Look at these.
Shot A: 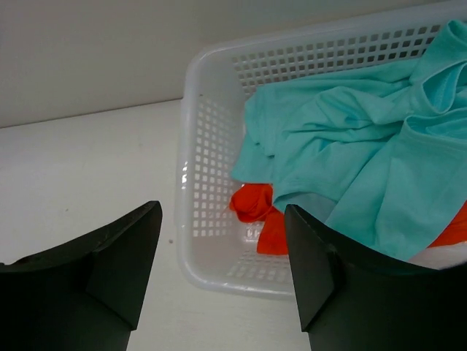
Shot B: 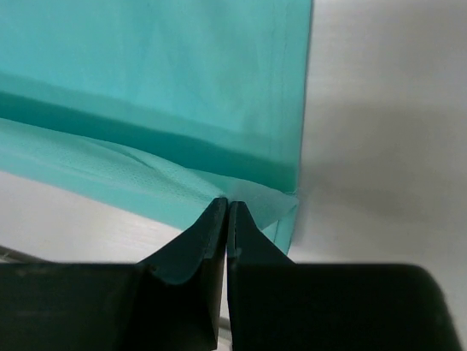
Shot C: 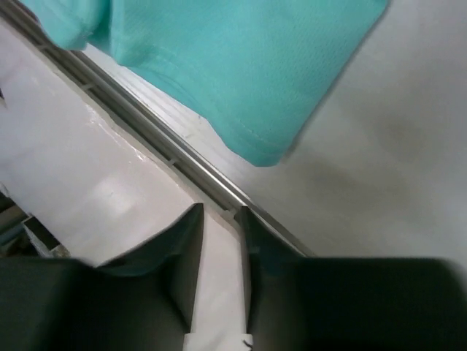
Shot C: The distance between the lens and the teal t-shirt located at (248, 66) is 0.116 metres.
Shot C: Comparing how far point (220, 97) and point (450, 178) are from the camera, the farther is point (220, 97).
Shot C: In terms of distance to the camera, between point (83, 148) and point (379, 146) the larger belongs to point (83, 148).
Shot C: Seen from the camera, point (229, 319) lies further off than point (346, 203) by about 0.151 metres.
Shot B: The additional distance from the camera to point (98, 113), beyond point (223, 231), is 0.109 metres.
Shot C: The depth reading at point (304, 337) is 0.038 metres.
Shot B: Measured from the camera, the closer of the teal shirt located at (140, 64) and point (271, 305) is point (271, 305).
